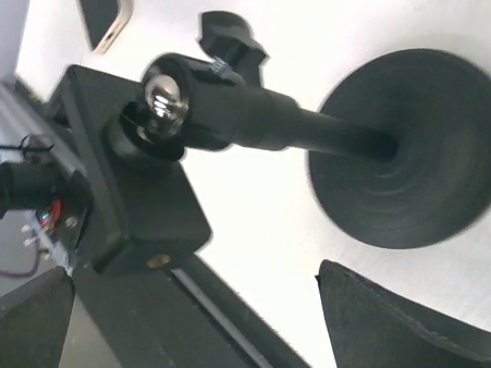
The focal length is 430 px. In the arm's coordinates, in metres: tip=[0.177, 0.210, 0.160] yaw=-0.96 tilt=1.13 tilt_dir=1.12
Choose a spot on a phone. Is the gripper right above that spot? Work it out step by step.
Phone: at (105, 0)
Spot straight below the gripper: (195, 271)
Offset right in the image ≈ -0.290 m
Offset up in the image ≈ 0.266 m
Image right, in the arm's axes = (cos(yaw), sin(yaw)) = (cos(-0.96), sin(-0.96)) = (0.574, -0.819)
Image up, in the arm's axes = (-sin(yaw), cos(yaw)) = (0.819, 0.574)
Move = offset right × image right + offset up × image up = -0.290 × (0.574, -0.819) + 0.266 × (0.819, 0.574) = (0.051, 0.390) m
Goal = tip + move = (0.177, 0.210) + (0.051, 0.390) = (0.228, 0.600) m
Distance to move = √(0.051² + 0.390²) = 0.393 m
Lined up (within 0.02 m)? 0.393 ≥ 0.02, so no
